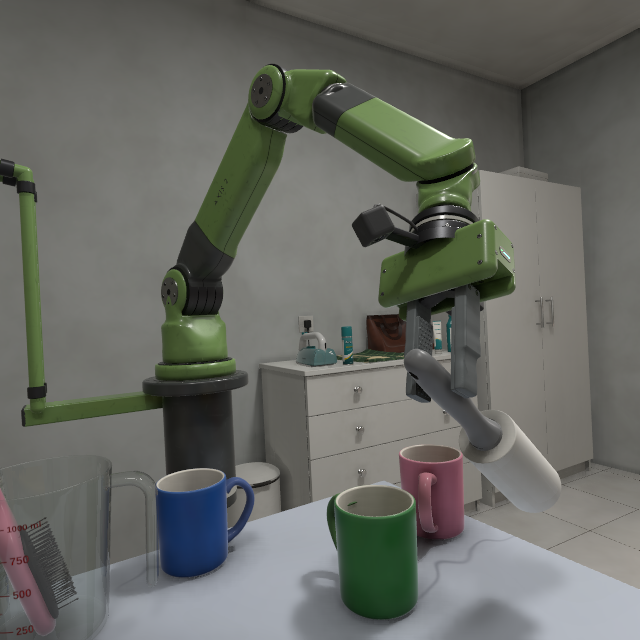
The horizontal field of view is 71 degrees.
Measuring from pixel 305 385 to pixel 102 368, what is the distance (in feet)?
2.764

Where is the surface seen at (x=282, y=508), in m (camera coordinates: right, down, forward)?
(-0.171, 0.862, 2.050)

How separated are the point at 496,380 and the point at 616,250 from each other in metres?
1.220

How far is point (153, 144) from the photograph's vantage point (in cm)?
196.7

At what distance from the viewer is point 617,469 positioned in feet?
9.096

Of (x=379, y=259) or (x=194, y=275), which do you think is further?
(x=379, y=259)

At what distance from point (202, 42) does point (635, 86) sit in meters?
2.433

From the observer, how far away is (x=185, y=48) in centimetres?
204.5

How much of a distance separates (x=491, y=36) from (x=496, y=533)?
2.885 metres

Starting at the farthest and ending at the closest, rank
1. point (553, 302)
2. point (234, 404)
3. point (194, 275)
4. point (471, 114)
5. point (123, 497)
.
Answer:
point (471, 114) → point (553, 302) → point (234, 404) → point (123, 497) → point (194, 275)

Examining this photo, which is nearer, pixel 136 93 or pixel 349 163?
pixel 136 93

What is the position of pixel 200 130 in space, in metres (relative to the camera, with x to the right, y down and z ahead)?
(-0.552, -0.876, 2.072)

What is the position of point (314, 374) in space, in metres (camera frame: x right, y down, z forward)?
(-0.022, 0.218, 1.795)

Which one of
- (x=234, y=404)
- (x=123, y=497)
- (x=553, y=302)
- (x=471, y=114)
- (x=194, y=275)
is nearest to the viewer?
(x=194, y=275)

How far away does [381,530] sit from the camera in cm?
40.1

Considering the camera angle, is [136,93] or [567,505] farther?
[567,505]

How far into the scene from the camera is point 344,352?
1.918 m

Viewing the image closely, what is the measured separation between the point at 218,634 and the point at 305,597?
89 millimetres

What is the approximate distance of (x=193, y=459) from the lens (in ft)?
2.274

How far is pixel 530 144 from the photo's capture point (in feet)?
10.463

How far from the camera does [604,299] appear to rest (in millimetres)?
2802

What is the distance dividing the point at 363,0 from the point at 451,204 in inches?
93.15

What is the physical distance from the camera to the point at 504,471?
14.84 inches
